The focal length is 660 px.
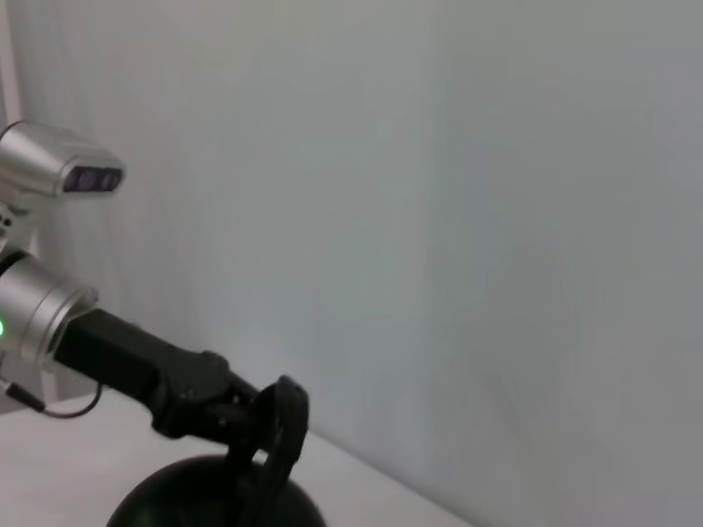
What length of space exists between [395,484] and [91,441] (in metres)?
0.34

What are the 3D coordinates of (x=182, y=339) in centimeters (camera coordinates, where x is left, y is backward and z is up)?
(24.5, -93.0, -10.4)

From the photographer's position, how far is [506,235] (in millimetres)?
465

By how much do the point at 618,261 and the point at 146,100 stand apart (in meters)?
0.69

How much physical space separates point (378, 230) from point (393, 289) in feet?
0.17

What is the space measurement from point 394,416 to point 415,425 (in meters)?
0.03

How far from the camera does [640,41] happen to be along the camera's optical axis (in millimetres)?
373

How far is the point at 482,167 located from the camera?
471 mm

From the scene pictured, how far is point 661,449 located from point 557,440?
0.243ft

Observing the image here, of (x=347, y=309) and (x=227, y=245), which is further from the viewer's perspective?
(x=227, y=245)

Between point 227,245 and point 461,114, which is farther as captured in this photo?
point 227,245

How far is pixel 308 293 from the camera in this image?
670 millimetres

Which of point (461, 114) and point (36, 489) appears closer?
point (461, 114)

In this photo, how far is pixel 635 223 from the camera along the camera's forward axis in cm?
39.2

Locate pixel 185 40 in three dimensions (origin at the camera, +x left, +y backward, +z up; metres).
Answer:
(0.200, -0.770, 0.259)

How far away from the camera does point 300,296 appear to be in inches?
26.86

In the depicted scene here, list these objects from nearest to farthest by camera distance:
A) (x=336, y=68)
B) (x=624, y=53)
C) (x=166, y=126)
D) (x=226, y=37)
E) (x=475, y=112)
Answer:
(x=624, y=53) < (x=475, y=112) < (x=336, y=68) < (x=226, y=37) < (x=166, y=126)

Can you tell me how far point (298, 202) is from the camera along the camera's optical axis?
657 mm

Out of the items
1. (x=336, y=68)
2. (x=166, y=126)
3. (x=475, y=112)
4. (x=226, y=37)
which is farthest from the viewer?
(x=166, y=126)

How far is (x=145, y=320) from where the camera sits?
1027 millimetres

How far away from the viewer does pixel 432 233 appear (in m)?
0.52

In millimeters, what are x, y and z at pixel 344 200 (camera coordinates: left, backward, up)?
(13, -599, 59)

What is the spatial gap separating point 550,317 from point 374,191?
0.632ft
